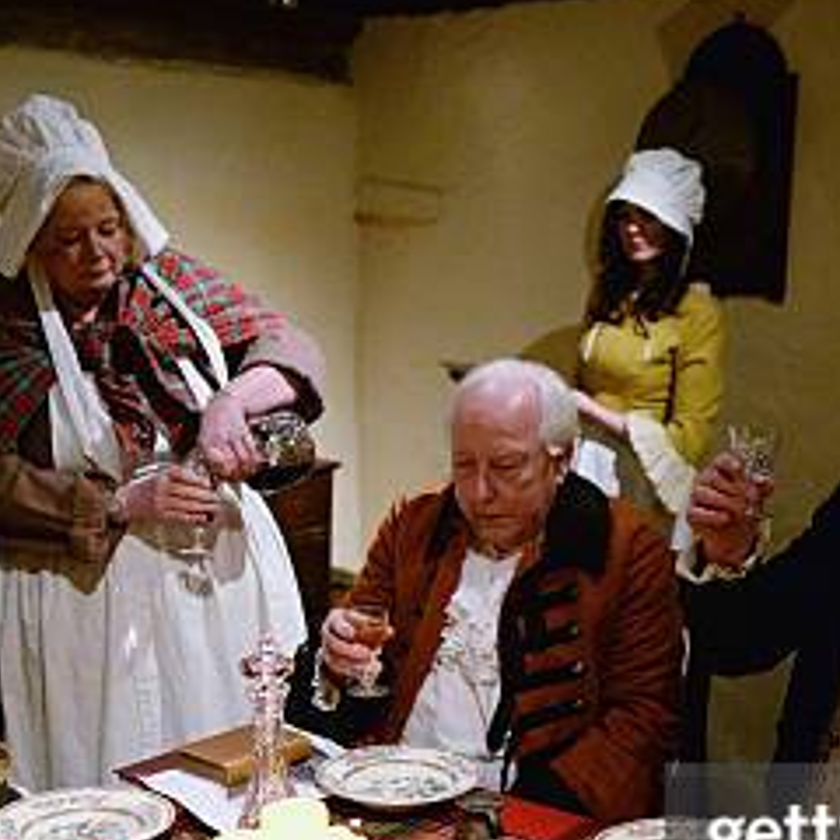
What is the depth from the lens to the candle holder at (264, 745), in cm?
231.1
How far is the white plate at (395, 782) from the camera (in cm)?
261.1
